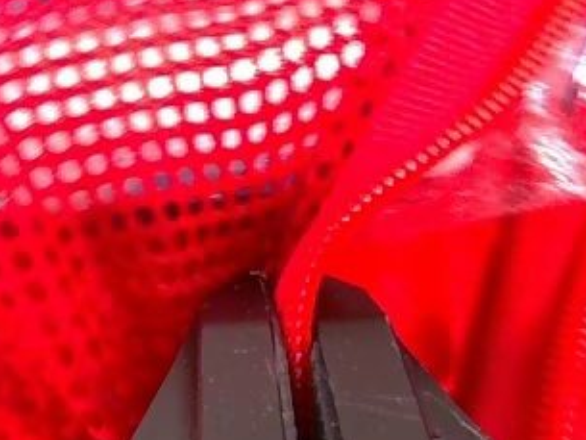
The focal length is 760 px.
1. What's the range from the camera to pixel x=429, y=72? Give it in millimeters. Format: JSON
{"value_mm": 91}
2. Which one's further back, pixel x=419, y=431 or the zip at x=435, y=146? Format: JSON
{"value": "zip at x=435, y=146"}
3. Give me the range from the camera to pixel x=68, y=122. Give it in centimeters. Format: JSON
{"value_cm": 8.9}
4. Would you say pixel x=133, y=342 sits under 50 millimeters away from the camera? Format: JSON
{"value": false}
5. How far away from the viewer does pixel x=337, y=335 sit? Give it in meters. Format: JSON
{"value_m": 0.073}
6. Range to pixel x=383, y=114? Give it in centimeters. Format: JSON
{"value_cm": 9.0}
